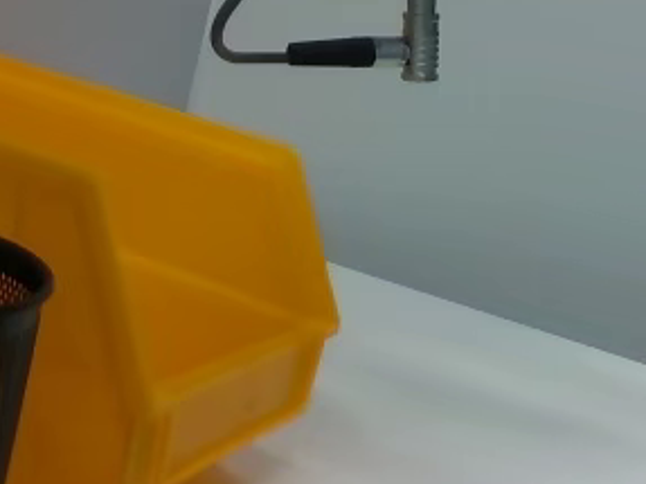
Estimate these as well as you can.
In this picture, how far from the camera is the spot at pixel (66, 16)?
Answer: Maybe 74.4 cm.
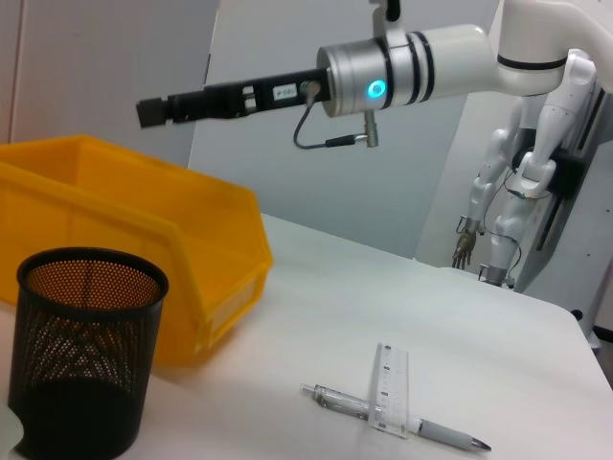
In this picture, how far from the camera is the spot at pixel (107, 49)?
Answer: Maybe 60.9 cm.
